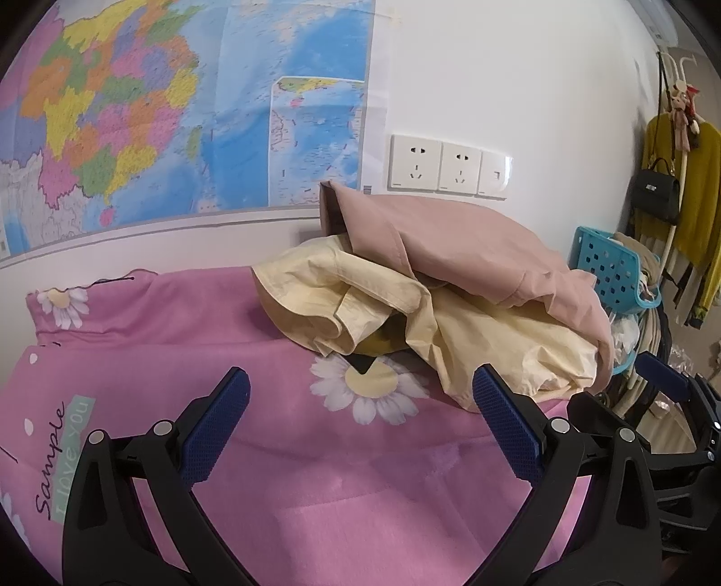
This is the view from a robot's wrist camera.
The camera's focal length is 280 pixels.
1. Find the depth of point 543,118. (in cm) Leave out the unit.
39.1
2. Could you check if point 176,138 is closer to the camera than 50 cm?
Yes
3. Is the camera more than 32 cm away from point 478,459?
No
4. Give me the depth of point 463,487. (in cm) Leave out the unit.
17.7
5. I'd like to know the distance between point 378,515 and point 463,487. (in cm) Leave out the unit.
7.3
6. in the picture how much farther away point 378,515 is than point 508,399
(in cm) Leave out the unit.
8.4
